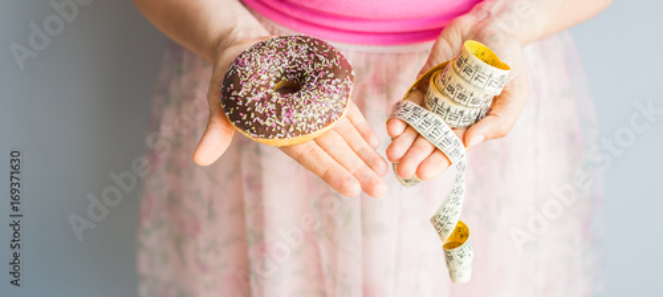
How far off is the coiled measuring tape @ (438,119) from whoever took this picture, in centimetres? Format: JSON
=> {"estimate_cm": 63}
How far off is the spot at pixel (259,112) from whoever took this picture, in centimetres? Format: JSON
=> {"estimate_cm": 65}
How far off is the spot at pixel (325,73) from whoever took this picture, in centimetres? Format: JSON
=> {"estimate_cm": 66}
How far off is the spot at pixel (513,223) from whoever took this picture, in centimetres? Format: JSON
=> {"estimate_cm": 72}
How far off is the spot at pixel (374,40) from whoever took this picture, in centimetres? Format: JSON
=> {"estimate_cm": 66}
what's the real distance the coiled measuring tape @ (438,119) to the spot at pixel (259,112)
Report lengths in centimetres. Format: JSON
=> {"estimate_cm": 12}
